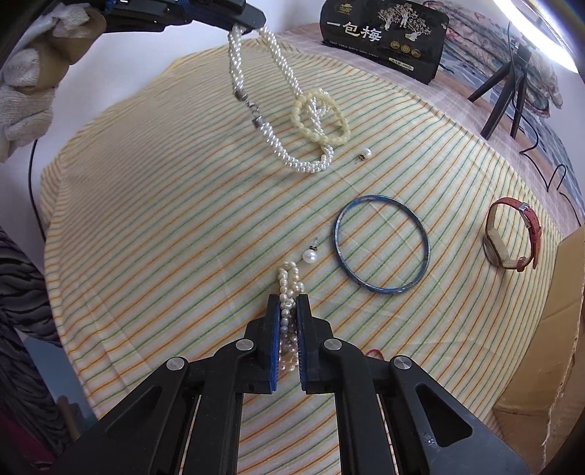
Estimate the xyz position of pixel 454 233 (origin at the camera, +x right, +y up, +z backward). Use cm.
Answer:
(12.8, 0.7, -13.9)

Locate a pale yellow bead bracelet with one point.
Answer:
(320, 117)

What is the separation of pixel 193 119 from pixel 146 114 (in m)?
0.10

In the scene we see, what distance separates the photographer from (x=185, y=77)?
25.5 centimetres

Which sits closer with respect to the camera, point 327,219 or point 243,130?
point 327,219

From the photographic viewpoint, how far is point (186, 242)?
0.475ft

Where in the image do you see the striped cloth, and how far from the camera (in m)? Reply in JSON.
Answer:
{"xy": [182, 219], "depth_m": 0.152}

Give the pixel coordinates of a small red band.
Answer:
(374, 352)

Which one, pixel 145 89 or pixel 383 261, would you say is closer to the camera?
pixel 383 261

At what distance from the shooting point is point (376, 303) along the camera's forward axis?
124 mm

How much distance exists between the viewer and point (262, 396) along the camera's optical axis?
104 millimetres

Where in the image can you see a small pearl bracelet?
(288,281)

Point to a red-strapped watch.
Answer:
(512, 234)

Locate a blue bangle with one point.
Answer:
(380,242)

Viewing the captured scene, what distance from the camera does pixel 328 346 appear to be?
0.07 meters

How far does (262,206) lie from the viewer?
0.15m

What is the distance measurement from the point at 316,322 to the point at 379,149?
0.516 feet

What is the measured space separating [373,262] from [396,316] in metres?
0.04

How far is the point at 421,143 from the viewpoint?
0.18 m

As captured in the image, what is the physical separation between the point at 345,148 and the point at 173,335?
0.627 ft

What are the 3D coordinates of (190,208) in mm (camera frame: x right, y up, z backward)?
(-73, 26, -156)

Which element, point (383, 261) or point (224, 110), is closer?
point (383, 261)

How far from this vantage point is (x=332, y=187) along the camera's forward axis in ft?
0.52
